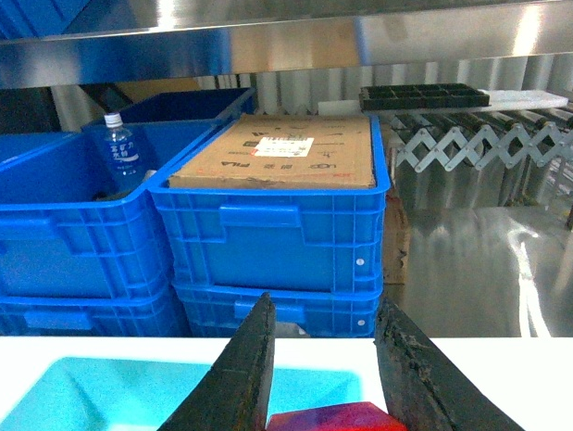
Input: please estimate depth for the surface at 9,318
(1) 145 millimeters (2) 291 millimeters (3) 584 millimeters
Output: 3
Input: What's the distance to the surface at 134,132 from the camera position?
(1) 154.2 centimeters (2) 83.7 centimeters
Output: 2
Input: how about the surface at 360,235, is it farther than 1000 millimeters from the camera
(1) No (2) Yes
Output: 1
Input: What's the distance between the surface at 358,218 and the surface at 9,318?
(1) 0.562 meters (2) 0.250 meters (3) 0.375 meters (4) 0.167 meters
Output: 1
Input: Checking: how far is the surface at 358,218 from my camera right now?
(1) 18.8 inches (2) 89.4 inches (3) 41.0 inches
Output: 1
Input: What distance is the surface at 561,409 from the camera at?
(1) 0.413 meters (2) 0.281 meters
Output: 1
